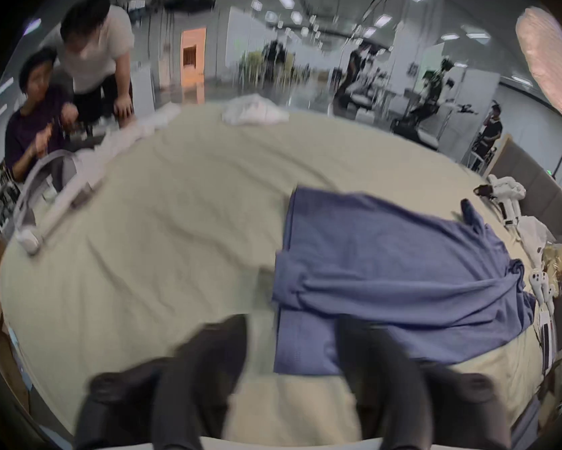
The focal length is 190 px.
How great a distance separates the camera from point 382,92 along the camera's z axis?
9.507 feet

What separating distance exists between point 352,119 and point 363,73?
47.34 inches

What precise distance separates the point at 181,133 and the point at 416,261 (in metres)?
0.666

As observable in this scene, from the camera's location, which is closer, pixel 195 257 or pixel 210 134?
pixel 195 257

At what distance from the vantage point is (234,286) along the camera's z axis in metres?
0.195

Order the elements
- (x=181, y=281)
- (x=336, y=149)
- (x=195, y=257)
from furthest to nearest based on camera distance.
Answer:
1. (x=336, y=149)
2. (x=195, y=257)
3. (x=181, y=281)

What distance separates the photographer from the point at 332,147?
0.486 metres

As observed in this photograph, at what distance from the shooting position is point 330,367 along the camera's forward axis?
14.2cm

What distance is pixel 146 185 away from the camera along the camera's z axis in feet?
1.003

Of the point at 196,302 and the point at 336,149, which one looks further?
the point at 336,149

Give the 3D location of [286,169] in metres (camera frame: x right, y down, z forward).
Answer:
(0.009, -0.110, 0.369)

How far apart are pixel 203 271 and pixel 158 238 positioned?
0.091 meters

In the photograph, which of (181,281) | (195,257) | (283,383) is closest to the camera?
(283,383)

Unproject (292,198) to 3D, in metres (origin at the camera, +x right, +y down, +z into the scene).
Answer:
(0.017, -0.042, 0.297)

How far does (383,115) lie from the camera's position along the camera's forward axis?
10.068ft

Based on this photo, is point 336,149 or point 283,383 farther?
point 336,149

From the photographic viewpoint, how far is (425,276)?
22.2 centimetres

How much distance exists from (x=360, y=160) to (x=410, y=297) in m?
0.382

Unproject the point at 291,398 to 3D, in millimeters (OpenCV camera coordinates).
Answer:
(6, 153, 122)

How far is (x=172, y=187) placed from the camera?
0.997 feet

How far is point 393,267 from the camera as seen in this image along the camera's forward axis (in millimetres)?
230

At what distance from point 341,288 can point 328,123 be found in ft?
2.246

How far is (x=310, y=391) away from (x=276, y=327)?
0.072m
